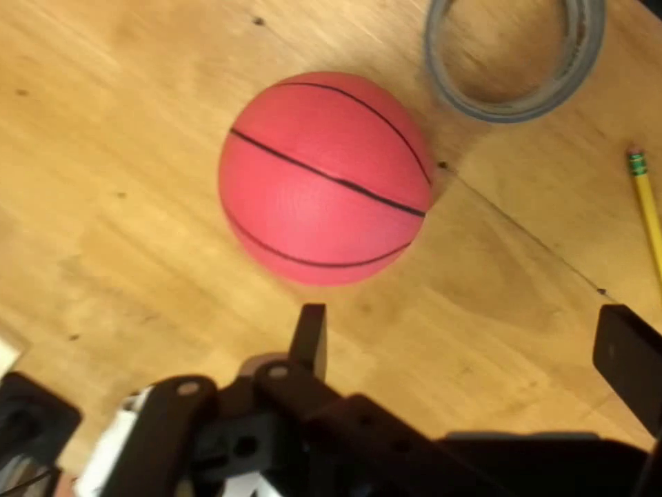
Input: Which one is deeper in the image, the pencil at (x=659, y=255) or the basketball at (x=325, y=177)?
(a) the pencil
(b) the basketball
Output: a
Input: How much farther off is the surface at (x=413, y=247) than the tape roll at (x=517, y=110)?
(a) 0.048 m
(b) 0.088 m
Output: b
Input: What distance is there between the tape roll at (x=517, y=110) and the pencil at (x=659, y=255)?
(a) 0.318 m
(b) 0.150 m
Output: b
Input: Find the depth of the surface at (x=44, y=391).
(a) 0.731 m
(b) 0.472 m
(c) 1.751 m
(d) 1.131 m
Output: b
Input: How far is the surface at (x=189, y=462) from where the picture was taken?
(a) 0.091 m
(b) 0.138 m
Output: a
